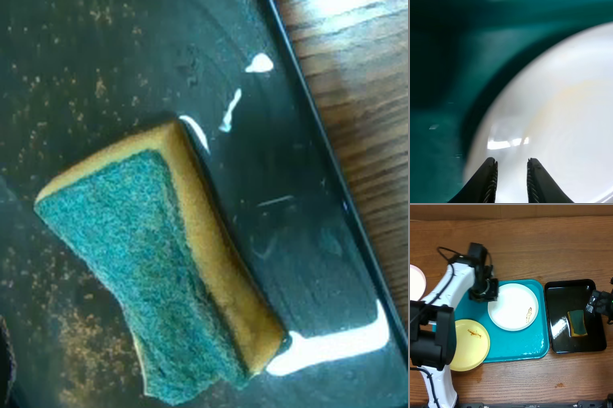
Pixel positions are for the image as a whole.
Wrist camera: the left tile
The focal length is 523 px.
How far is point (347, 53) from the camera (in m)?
0.178
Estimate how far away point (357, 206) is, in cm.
19.0
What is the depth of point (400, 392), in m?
0.206
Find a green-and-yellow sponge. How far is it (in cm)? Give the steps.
Pixel: (159, 270)
Opposite edges: (105, 148), (213, 383)
Size in pixels = sqrt((213 - 105)^2 + (383 - 148)^2) = 259 px
Real size: about 9.1 cm
Distance from the camera = focal length * real size / size in pixels = 523 * 9.1 / 259 = 18.4 cm
